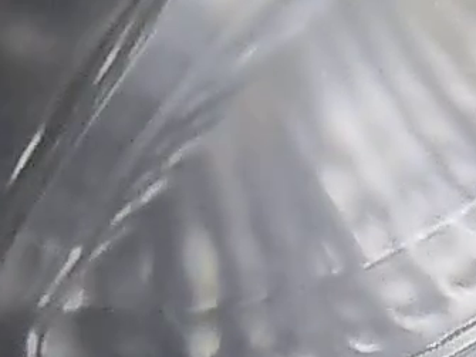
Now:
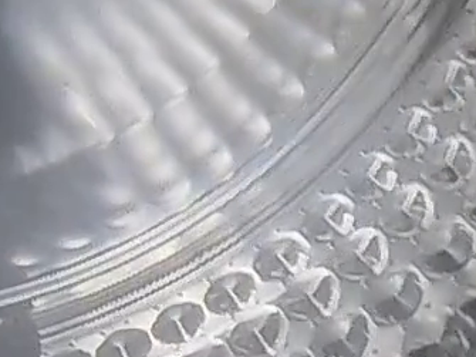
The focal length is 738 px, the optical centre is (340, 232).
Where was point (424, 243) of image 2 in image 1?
out of view
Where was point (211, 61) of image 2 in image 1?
out of view
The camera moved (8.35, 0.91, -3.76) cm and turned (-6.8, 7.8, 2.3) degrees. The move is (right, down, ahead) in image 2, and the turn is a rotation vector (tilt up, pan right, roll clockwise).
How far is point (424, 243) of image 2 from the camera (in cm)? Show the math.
Same point in image 1: out of view, so can't triangulate
Estimated depth: about 29.9 cm
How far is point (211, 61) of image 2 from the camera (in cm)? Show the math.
Same point in image 1: out of view, so can't triangulate
Estimated depth: about 31.1 cm
